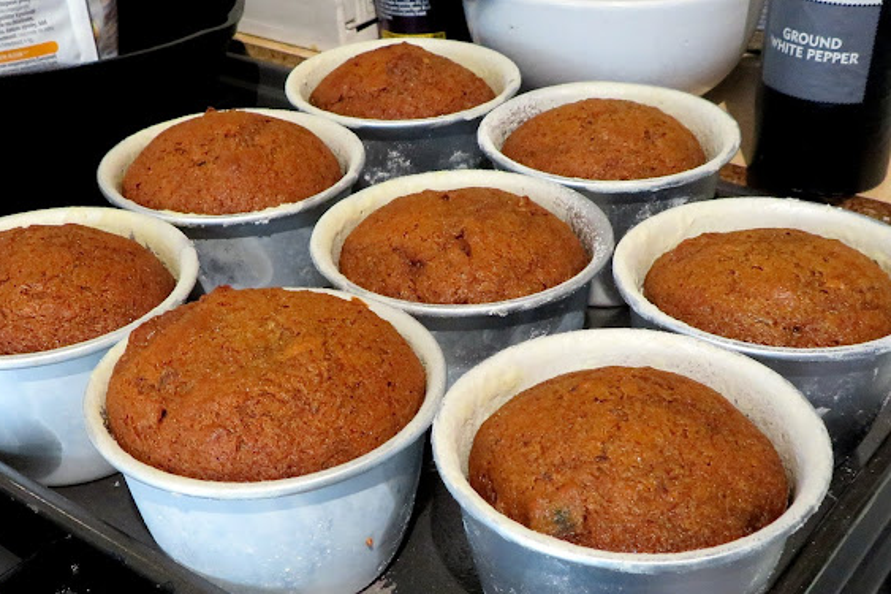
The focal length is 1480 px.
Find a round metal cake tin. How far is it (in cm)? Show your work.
Location: (475, 319)
Opposite edges: (310, 239), (589, 284)
Apparent size = sqrt((589 - 310)^2 + (284 - 239)^2) = 283 px
Actual size: about 7.4 cm
Distance from the camera = focal length * actual size / apparent size = 1480 * 7.4 / 283 = 38.7 cm
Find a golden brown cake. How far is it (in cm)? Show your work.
Location: (627, 461)
Opposite edges: (472, 449), (785, 480)
Apparent size = sqrt((785 - 472)^2 + (480 - 449)^2) = 315 px
Actual size: about 6.7 cm
Distance from the camera = focal length * actual size / apparent size = 1480 * 6.7 / 315 = 31.5 cm
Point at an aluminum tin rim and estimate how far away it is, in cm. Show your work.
Location: (641, 559)
Opposite edges: (439, 471), (831, 471)
Apparent size = 831 - 439 = 392 px
Actual size: about 7.9 cm
Distance from the camera = focal length * actual size / apparent size = 1480 * 7.9 / 392 = 29.8 cm
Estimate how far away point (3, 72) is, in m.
0.422
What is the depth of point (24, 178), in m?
0.448
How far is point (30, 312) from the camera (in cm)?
38.0
